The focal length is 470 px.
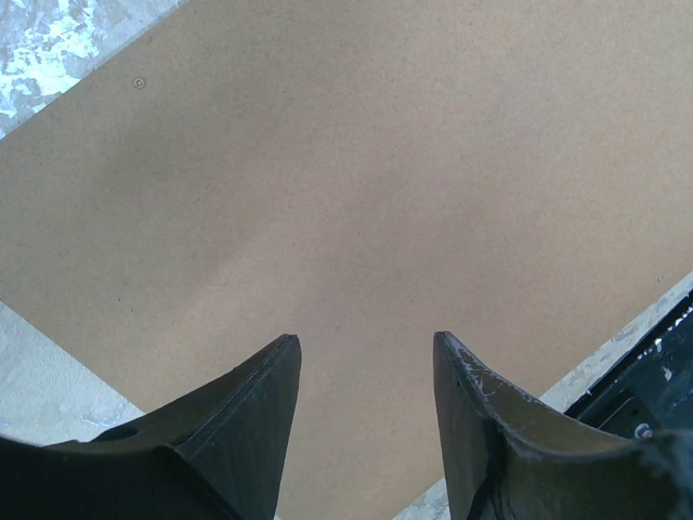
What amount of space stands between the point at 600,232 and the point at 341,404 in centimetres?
19.5

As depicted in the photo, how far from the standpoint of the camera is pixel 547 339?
11.75 inches

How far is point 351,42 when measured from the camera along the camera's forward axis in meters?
0.223

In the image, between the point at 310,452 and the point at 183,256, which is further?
the point at 310,452

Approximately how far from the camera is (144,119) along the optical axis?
21.5 centimetres

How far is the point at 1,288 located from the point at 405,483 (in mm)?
253

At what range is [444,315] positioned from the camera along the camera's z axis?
10.88 inches

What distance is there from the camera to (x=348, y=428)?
0.285 m

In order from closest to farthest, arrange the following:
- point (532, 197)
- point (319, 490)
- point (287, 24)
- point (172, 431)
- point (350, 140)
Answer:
point (172, 431)
point (287, 24)
point (350, 140)
point (532, 197)
point (319, 490)

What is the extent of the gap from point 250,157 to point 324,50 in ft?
0.201

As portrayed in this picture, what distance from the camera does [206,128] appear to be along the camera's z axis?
0.221 m

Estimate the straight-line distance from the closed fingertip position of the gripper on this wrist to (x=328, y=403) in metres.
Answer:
0.143

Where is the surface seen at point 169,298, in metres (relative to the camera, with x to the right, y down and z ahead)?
(-0.088, 0.019, 0.241)

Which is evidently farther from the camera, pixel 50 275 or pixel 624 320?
pixel 624 320

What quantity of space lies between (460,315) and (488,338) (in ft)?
0.091

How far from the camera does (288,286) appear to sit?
0.825 ft

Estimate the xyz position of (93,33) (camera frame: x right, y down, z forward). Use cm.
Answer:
(-10.5, -9.5, 20.4)

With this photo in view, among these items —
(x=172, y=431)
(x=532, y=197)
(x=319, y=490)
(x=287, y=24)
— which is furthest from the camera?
(x=319, y=490)

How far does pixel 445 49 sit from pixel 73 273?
8.26 inches

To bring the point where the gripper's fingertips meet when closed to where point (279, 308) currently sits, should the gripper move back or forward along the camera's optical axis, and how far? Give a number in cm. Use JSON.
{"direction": "forward", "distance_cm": 10.6}

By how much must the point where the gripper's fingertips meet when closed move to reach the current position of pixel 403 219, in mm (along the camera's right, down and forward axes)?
(25, -49, 106)

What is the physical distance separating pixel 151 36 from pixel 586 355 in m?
0.316

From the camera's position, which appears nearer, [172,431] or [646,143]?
[172,431]

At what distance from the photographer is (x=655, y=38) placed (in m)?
0.251

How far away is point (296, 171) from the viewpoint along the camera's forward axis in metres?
0.235

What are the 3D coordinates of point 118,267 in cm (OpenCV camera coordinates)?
(-10.8, 0.3, 23.2)

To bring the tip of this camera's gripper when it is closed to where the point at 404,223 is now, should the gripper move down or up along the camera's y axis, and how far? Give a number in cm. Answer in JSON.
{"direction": "up", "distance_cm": 4.6}
